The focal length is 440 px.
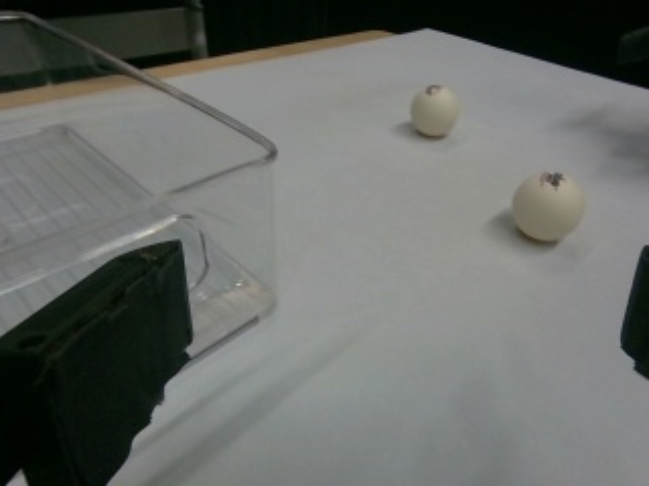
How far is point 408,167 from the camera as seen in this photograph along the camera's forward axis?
12.54 inches

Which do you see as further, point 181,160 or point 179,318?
point 181,160

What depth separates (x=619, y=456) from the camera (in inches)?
6.00

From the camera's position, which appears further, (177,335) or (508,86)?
(508,86)

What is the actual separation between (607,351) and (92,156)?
32.6 cm

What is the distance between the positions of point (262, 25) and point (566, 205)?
6.270 feet

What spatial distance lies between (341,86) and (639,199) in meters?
0.290

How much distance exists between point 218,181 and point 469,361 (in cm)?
12.6

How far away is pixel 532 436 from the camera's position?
0.518 ft

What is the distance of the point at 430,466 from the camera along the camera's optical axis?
0.149m

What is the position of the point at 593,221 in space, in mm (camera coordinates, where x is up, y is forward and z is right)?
(14, 273, 177)

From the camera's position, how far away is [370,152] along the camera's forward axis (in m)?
0.333

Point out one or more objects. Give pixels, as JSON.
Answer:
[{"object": "clear bin", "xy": [230, 191]}]

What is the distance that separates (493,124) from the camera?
0.393 m

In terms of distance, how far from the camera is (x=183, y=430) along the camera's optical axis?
6.23 inches

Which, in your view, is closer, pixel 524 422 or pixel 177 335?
pixel 177 335

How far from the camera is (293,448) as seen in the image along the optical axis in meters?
0.154

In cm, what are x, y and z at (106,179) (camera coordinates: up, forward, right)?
(4.0, 28.6, -13.5)
